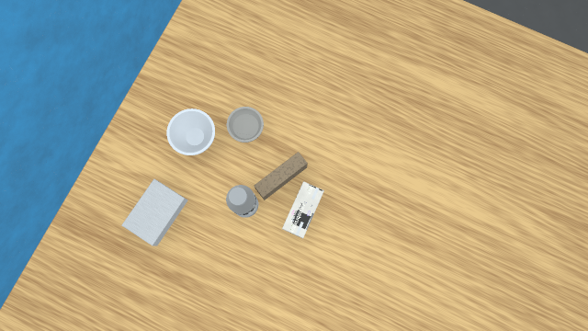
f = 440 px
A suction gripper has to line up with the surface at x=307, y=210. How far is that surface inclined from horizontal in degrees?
0°

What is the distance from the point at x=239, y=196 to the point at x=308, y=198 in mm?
160 mm

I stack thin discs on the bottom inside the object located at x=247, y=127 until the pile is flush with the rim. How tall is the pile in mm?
14 mm

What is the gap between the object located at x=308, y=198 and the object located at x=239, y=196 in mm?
60 mm

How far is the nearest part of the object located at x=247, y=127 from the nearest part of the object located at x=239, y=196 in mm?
96 mm

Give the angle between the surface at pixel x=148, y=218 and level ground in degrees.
0°

